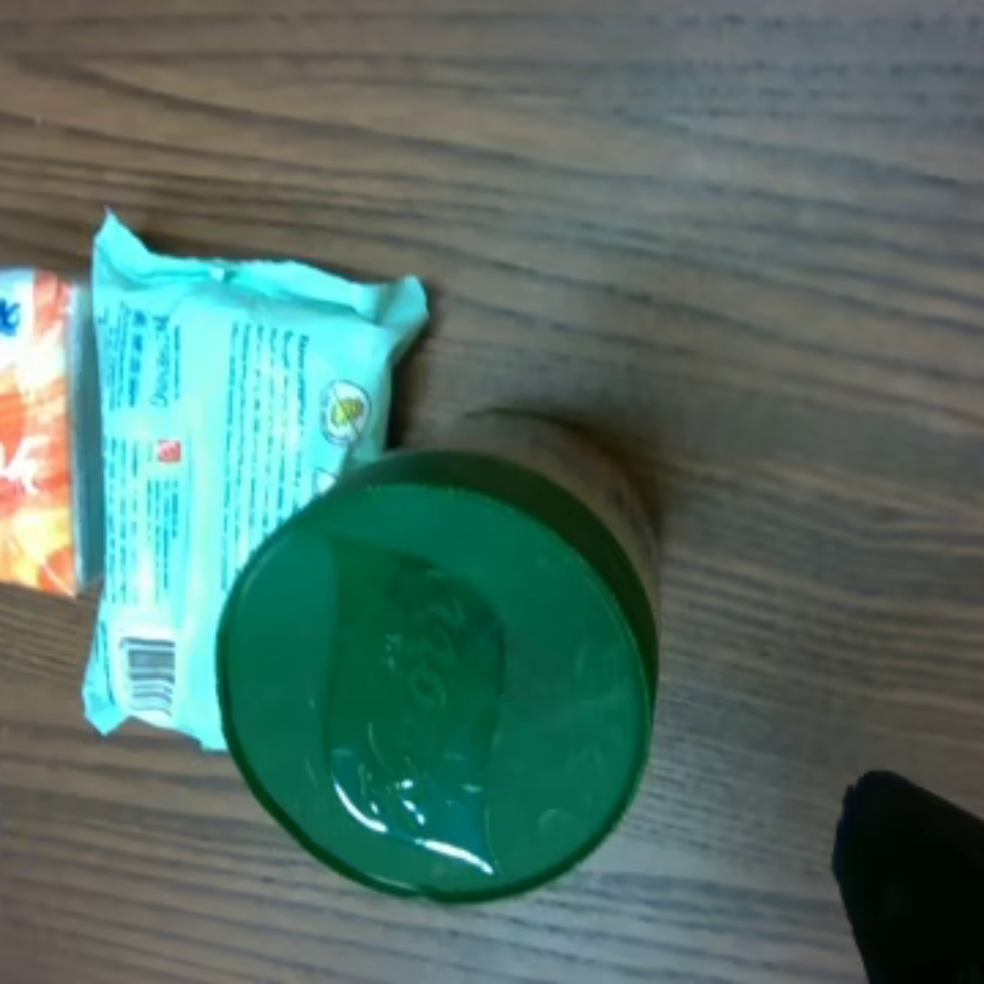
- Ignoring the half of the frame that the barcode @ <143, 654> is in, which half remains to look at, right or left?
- Right
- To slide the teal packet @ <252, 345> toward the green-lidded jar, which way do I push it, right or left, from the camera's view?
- Right
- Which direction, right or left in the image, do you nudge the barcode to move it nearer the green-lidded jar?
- Right
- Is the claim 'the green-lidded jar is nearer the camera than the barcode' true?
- Yes
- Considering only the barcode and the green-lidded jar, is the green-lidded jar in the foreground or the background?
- The foreground
